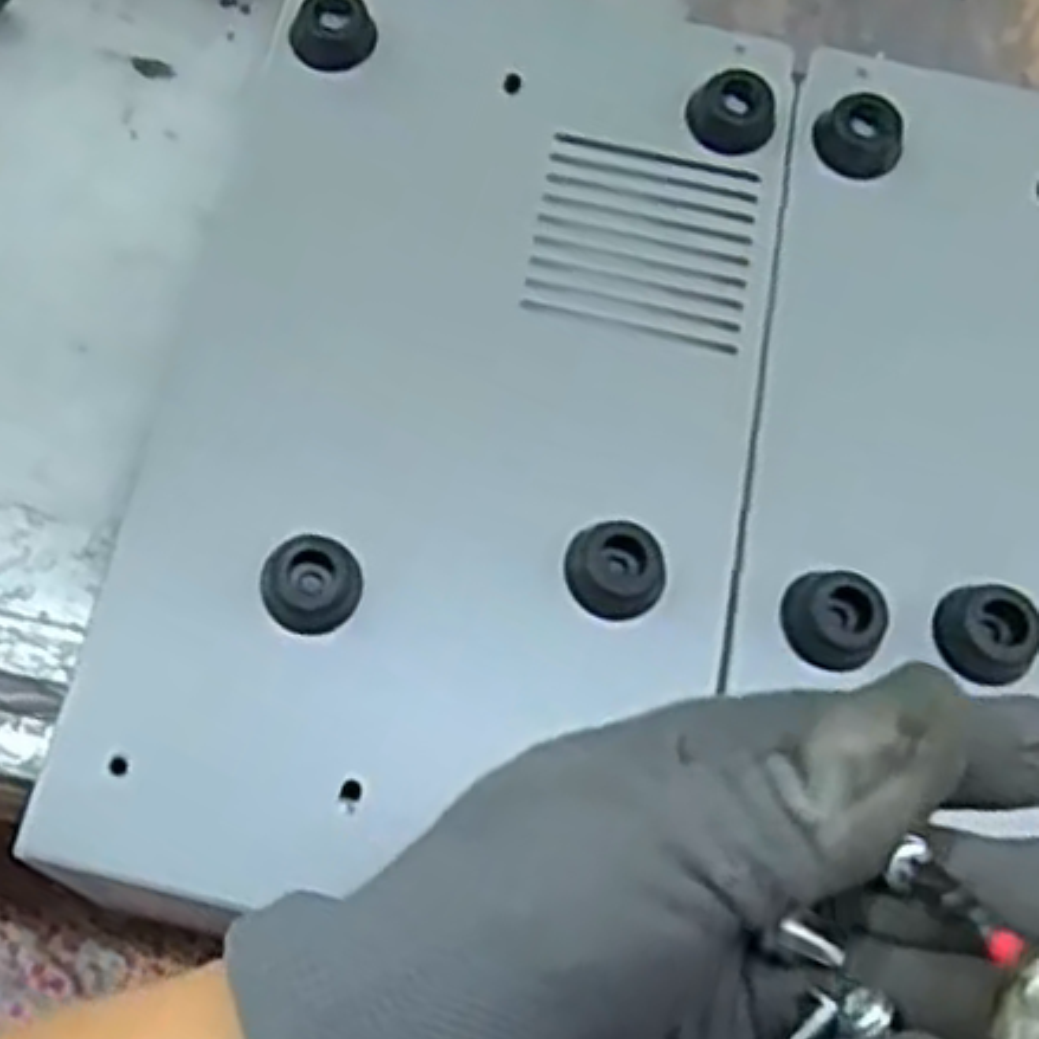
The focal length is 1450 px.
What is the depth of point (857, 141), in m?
0.411
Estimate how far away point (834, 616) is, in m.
0.349
